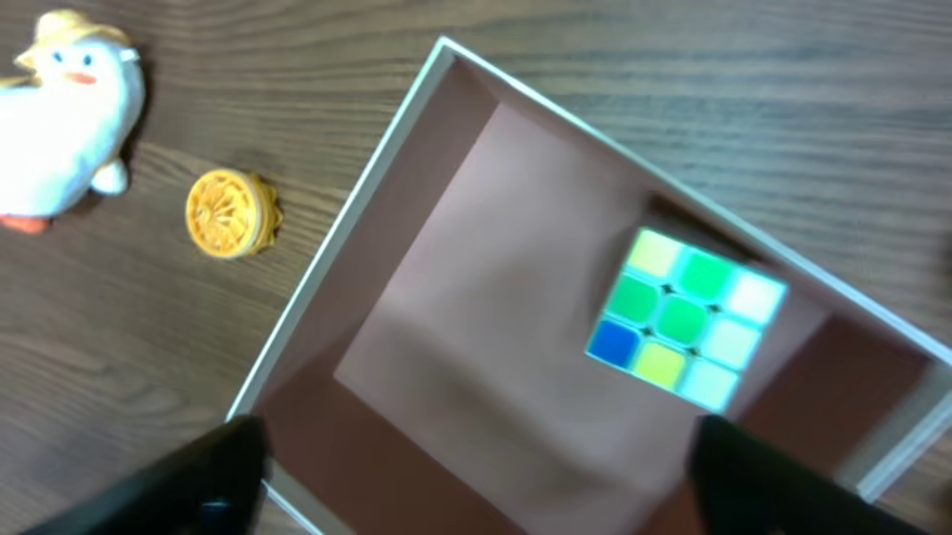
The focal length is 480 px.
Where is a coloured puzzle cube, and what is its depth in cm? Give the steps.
Location: (692, 305)
Edge pixels: (614, 286), (754, 350)
Apparent size = √((754 − 614)² + (350 − 286)²) = 154 px
Actual size ≈ 5.5 cm
Depth = focal length × actual size ÷ apparent size = 480 × 5.5 ÷ 154 = 17.1 cm
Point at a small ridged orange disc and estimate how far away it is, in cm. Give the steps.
Location: (232, 214)
Edge pixels: (186, 214), (280, 214)
Apparent size = 280 − 186 = 94 px
Actual size ≈ 5.4 cm
Depth = focal length × actual size ÷ apparent size = 480 × 5.4 ÷ 94 = 27.6 cm
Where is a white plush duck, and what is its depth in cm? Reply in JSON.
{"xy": [67, 113], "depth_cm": 27.8}
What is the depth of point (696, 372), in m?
0.18
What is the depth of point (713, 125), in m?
0.23
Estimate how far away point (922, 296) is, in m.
0.21
